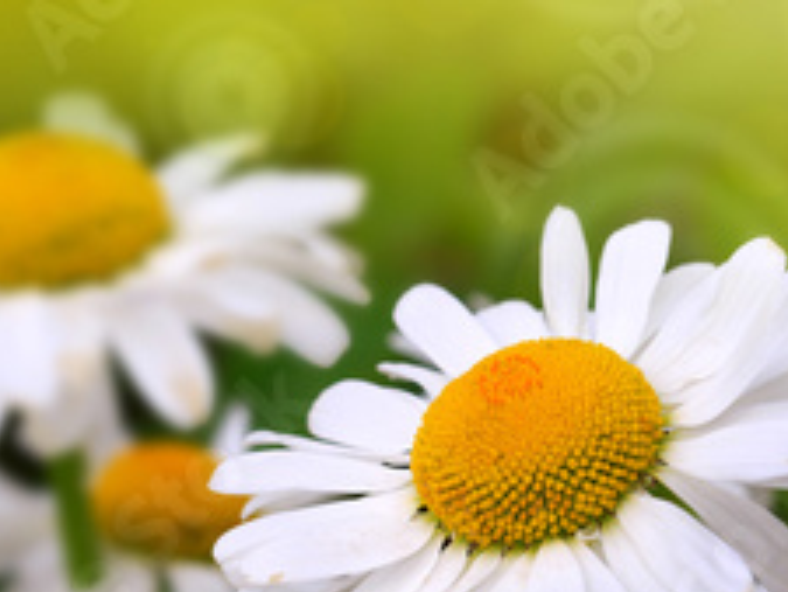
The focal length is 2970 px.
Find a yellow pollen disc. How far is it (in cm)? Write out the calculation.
Position in the image: (537, 443)
Opposite edges: (422, 492), (653, 394)
Apparent size = sqrt((653 - 422)**2 + (492 - 394)**2) = 251 px
Real size ~ 1.8 cm
Depth = focal length * real size / apparent size = 2970 * 1.8 / 251 = 21.3 cm
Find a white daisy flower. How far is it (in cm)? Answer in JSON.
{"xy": [565, 485], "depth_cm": 20.8}
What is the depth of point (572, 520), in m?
0.207
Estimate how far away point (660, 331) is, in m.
0.217
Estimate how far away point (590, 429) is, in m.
0.207
